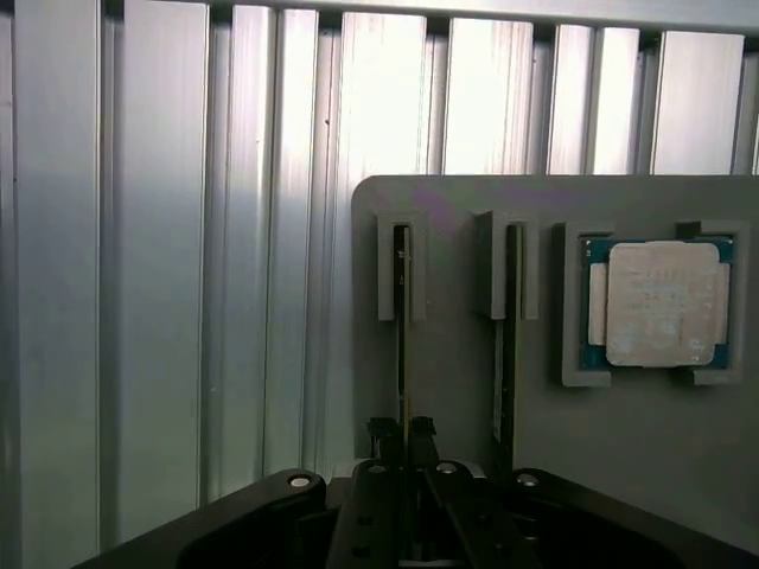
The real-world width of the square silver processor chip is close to 4 cm.
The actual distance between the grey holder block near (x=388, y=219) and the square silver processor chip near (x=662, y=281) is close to 10 cm.
